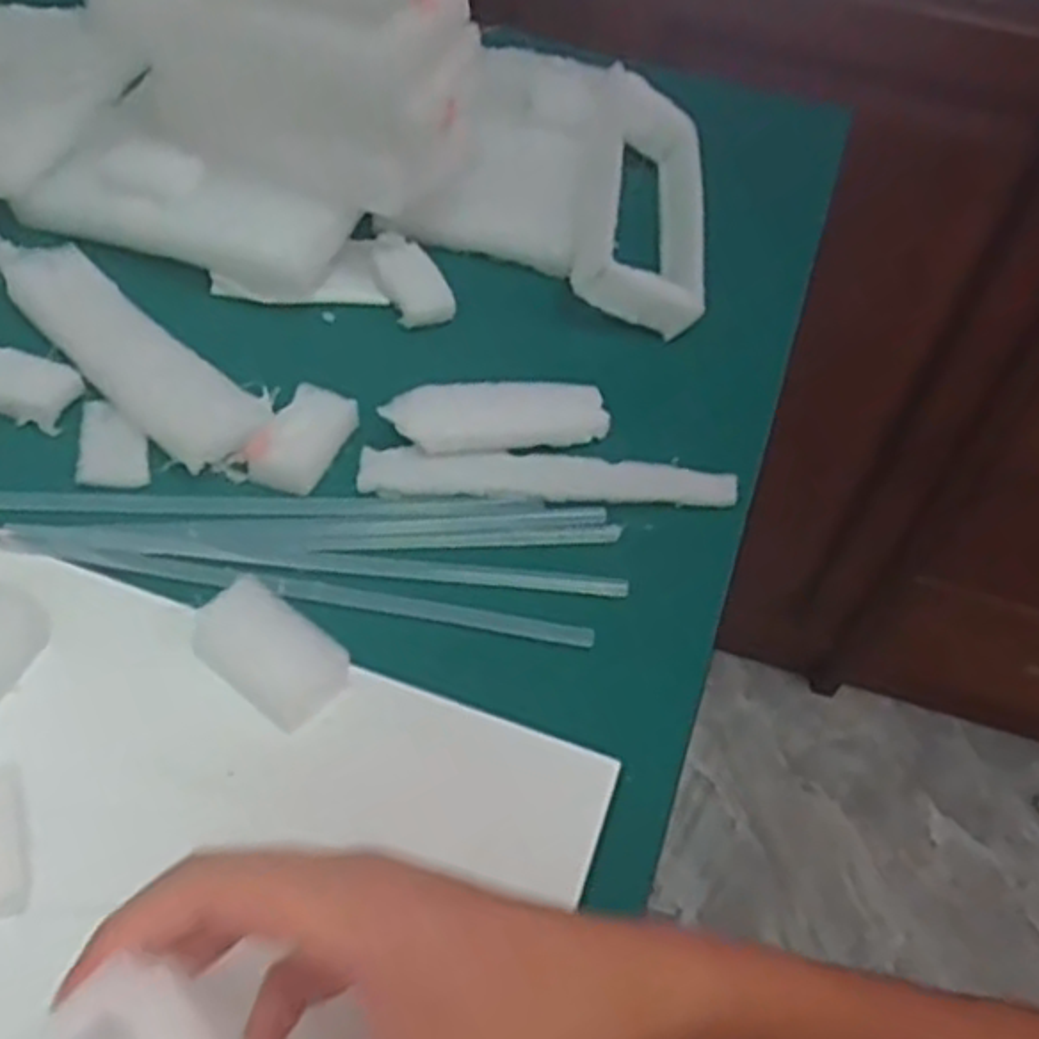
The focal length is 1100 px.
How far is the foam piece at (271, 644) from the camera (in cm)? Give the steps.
Opposite edges: (209, 601), (328, 703)
True span ≈ 6.1 cm
Span in the image = √((328 − 209)² + (703 − 601)²) = 157 px
Distance = focal length × true span ÷ span in the image = 1100 × 6.1 ÷ 157 = 42.7 cm
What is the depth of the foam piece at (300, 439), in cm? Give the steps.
Opposite edges: (333, 391), (266, 487)
True span ≈ 5.5 cm
Span in the image = √((333 − 266)² + (487 − 391)²) = 117 px
Distance = focal length × true span ÷ span in the image = 1100 × 5.5 ÷ 117 = 51.7 cm
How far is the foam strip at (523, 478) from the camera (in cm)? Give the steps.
Opposite edges: (358, 468), (737, 487)
True span ≈ 17.8 cm
Span in the image = √((737 − 358)² + (487 − 468)²) = 379 px
Distance = focal length × true span ÷ span in the image = 1100 × 17.8 ÷ 379 = 51.7 cm
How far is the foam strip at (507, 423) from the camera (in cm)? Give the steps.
Opposite edges: (382, 418), (604, 406)
True span ≈ 10.6 cm
Span in the image = √((604 − 382)² + (418 − 406)²) = 222 px
Distance = focal length × true span ÷ span in the image = 1100 × 10.6 ÷ 222 = 52.5 cm
